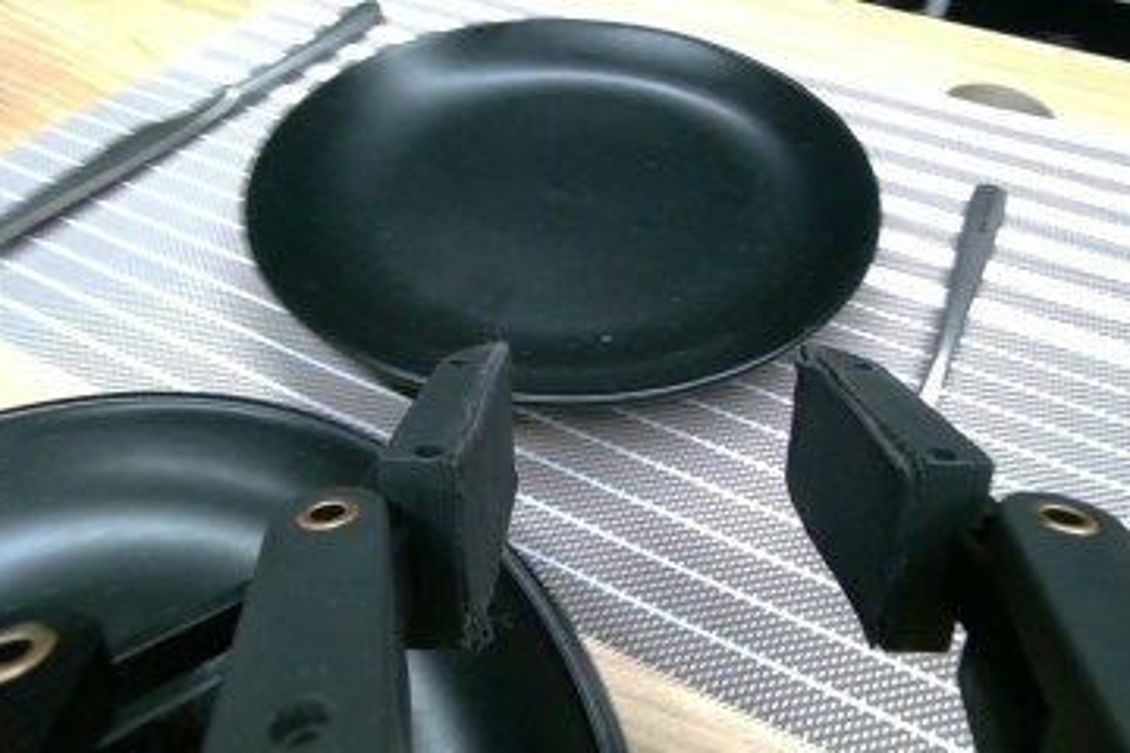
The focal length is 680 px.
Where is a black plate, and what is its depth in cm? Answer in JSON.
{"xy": [572, 189], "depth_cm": 25.4}
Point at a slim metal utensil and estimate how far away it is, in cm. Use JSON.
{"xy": [161, 133], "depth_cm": 27.7}
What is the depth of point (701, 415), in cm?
20.1
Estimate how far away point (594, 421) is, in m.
0.20
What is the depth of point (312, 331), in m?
0.18
